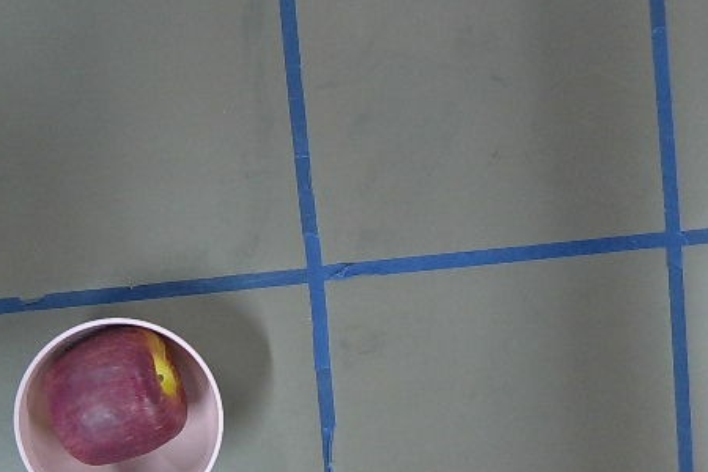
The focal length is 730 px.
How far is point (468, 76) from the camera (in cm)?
46.1
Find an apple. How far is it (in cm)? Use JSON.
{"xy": [114, 386], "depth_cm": 40.8}
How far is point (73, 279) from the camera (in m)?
0.465
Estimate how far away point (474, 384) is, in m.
0.475
